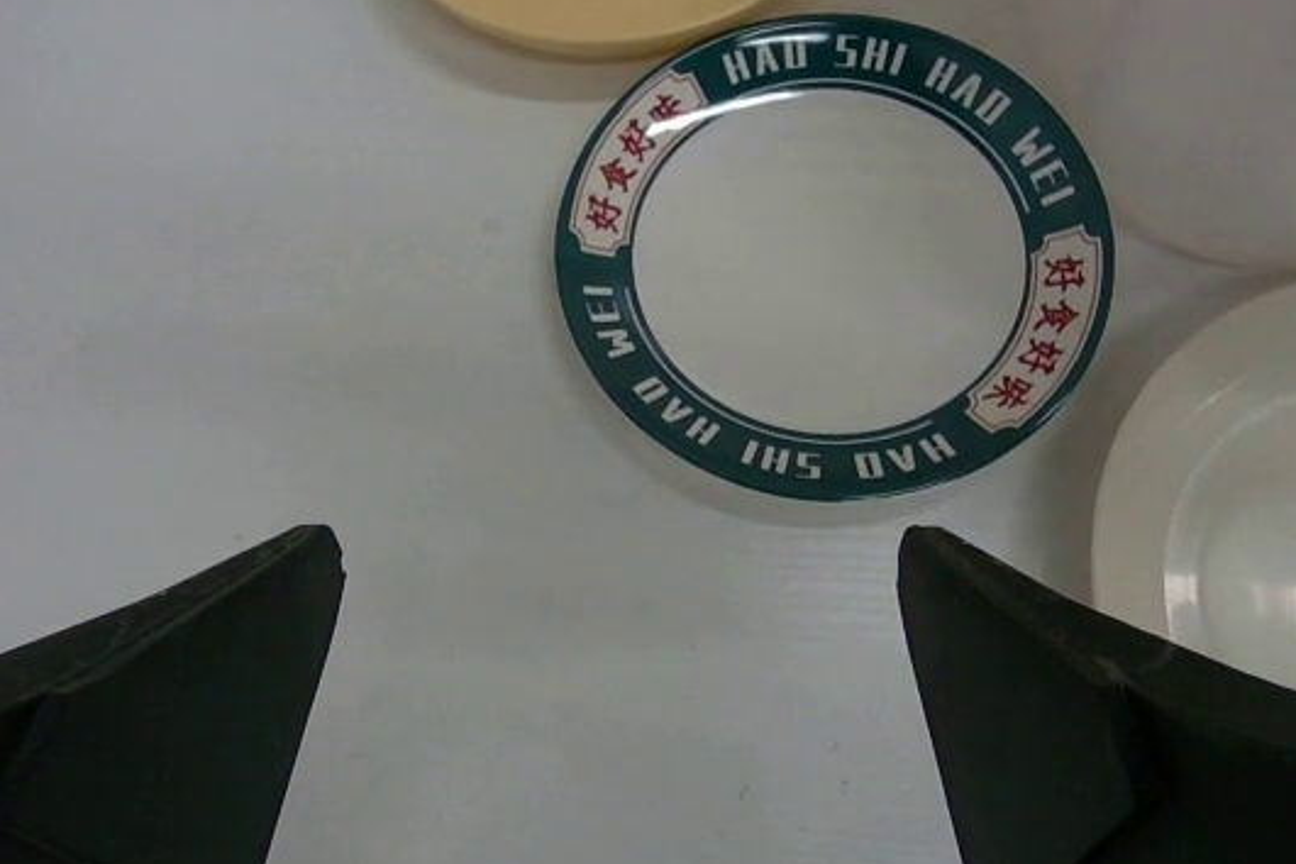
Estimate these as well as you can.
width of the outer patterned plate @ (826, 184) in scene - 18.0 cm
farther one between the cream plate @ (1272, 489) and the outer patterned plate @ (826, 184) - the outer patterned plate
